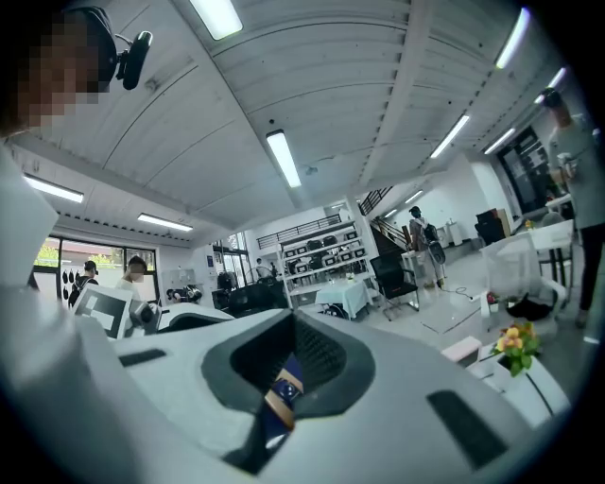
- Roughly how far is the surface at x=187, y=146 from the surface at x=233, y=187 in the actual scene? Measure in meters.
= 1.14
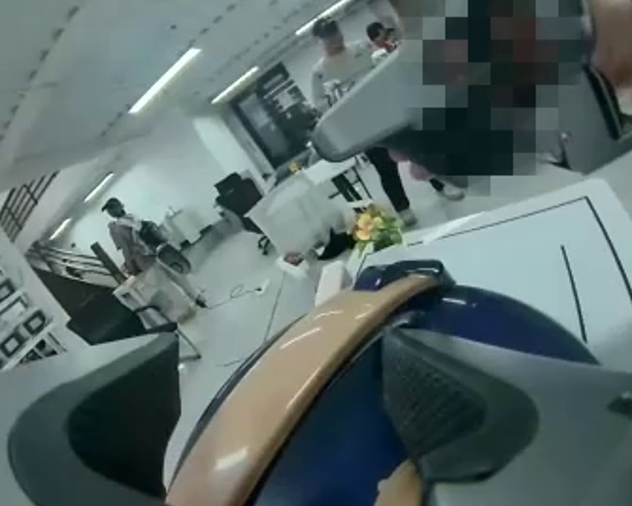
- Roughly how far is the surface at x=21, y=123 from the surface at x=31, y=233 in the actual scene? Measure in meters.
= 3.83
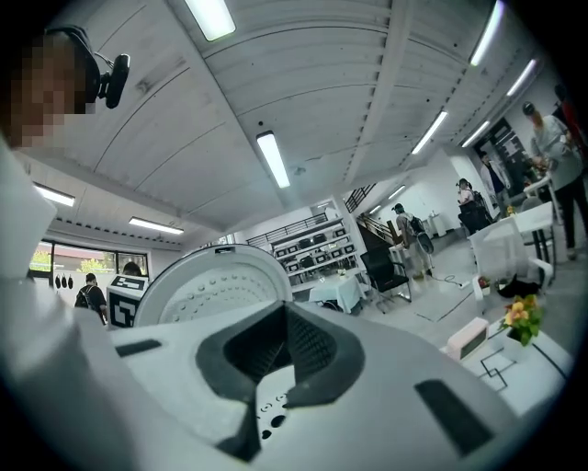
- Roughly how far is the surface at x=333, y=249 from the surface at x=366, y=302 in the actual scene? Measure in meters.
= 1.28
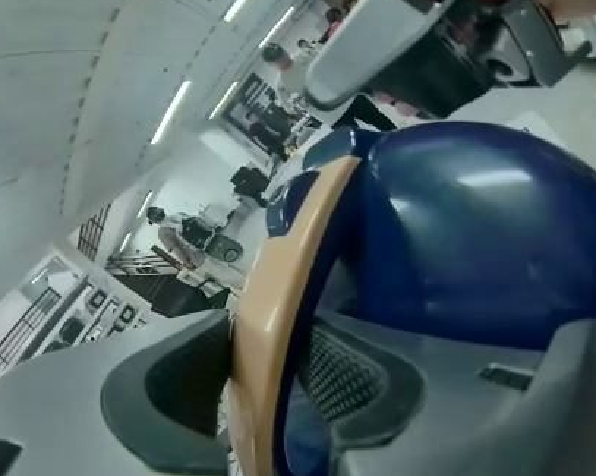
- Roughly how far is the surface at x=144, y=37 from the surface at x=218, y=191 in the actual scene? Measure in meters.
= 3.77
